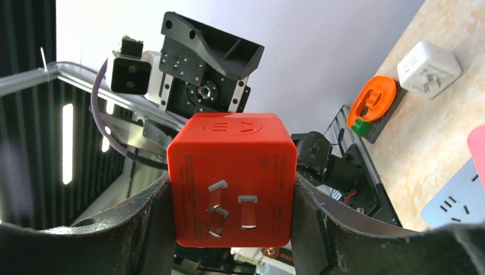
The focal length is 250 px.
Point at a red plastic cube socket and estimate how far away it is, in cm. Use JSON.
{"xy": [231, 151], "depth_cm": 10.9}
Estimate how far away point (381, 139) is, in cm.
47.1
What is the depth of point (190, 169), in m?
0.111
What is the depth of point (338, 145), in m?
0.647
